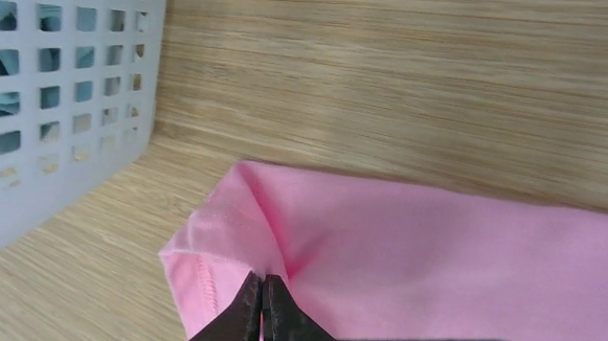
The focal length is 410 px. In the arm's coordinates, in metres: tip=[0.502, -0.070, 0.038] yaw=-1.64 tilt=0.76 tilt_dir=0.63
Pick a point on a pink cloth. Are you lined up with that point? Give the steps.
Pink cloth: pixel (381, 259)
Going straight down, the gripper lands at: (289, 264)
Offset right in the picture ~ 0.037 m
Offset up in the picture ~ 0.010 m
Picture right, in the arm's axes = (cos(yaw), sin(yaw)) = (cos(-1.64), sin(-1.64)) = (-0.069, -0.998)
Picture up, in the arm's axes = (-sin(yaw), cos(yaw)) = (0.998, -0.069)
Move = offset right * picture right + offset up * picture up = 0.037 * (-0.069, -0.998) + 0.010 * (0.998, -0.069) = (0.007, -0.038) m
New position = tip + move = (0.502, -0.070) + (0.007, -0.038) = (0.509, -0.108) m
Length of the move = sqrt(0.007**2 + (-0.038)**2) = 0.039 m
Lined up (within 0.02 m)? 0.039 >= 0.02, so no
